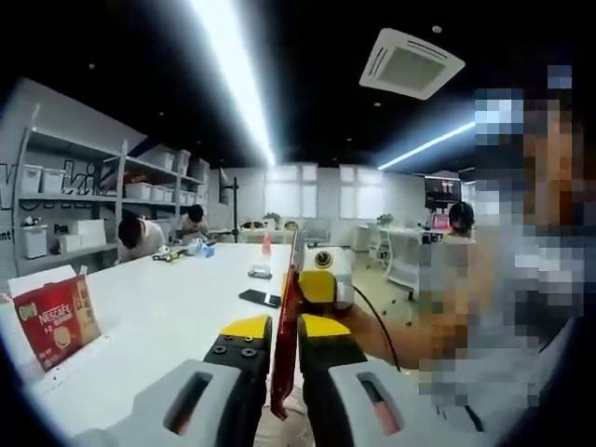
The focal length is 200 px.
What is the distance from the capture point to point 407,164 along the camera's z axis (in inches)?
183.37

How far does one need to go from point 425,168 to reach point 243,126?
16.595 ft

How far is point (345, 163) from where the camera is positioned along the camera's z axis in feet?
17.415

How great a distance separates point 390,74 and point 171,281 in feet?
7.965

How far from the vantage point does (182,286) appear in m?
0.709

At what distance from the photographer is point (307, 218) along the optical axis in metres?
5.564

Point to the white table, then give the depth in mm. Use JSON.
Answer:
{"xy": [158, 312], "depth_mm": 462}

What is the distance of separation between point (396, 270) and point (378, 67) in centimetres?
205.4

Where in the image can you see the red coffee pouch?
(286, 321)

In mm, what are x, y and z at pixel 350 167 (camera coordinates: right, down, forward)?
(1759, -1687, 5420)

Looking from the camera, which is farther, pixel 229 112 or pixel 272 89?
pixel 229 112

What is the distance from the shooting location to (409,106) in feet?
6.794

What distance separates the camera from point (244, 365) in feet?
0.210

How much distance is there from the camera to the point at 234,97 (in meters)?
2.245

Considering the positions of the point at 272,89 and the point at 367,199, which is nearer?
the point at 272,89

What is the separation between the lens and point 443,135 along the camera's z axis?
2451mm

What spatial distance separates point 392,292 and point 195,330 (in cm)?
254.2

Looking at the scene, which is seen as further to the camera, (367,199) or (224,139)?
(367,199)

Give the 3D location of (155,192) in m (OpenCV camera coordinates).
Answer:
(-2.089, -0.497, 2.477)
